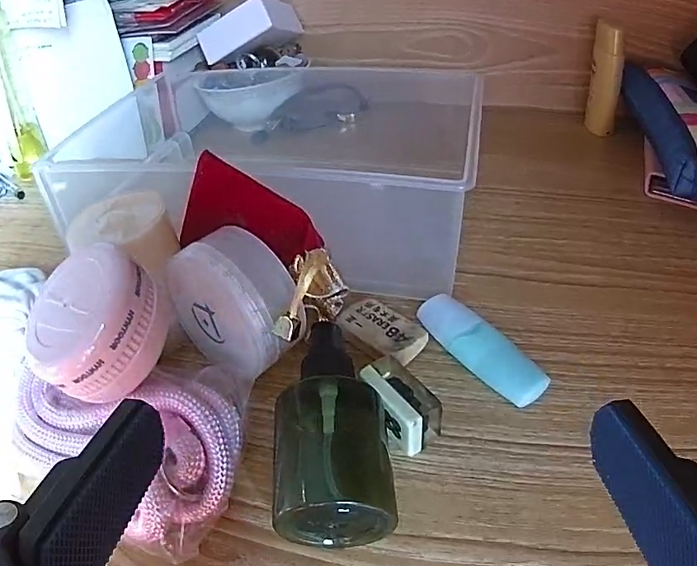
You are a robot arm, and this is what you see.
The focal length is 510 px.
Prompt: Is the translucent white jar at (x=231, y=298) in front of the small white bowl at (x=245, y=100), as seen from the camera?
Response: Yes

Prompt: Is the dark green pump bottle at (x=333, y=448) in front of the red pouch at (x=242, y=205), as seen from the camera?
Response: Yes

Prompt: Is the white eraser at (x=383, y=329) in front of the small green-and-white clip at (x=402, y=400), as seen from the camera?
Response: No

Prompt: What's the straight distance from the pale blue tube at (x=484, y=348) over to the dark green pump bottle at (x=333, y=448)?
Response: About 90 mm

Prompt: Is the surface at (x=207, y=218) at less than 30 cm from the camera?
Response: Yes

